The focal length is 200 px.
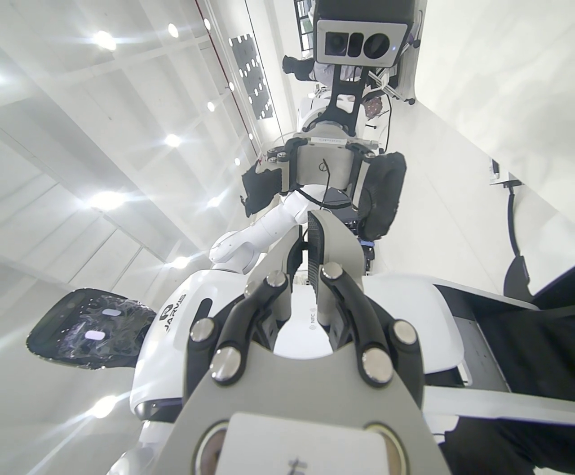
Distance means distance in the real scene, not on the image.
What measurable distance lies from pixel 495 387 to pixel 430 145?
194.7cm

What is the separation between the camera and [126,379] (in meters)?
3.72

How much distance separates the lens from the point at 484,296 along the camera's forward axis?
0.47 m

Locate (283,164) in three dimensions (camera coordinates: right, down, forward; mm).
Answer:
(-19, -51, 178)

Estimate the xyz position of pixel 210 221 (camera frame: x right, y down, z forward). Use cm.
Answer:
(-276.5, -2.9, 581.1)

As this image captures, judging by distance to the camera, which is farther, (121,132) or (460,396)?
(121,132)

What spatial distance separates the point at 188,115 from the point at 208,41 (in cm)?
247.0

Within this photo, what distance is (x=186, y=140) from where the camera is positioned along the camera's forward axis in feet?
16.84

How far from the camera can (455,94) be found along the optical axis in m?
0.37

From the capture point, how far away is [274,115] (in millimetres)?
6888

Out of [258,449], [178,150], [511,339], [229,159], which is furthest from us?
[229,159]

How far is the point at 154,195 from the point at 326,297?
561.5cm

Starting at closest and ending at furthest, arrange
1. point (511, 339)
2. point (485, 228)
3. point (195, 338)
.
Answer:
point (195, 338) → point (511, 339) → point (485, 228)

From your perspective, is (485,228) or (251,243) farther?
(485,228)

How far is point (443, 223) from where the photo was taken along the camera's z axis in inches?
69.26

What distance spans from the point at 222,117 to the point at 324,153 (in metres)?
7.23

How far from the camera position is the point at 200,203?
5525 mm

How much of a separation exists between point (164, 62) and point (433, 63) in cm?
645.1

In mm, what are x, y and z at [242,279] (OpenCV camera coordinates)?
(-148, 135, 472)

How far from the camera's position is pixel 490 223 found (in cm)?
120.9

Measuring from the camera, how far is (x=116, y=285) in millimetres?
4128

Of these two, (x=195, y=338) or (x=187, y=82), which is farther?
(x=187, y=82)

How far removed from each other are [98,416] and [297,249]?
228.56 inches
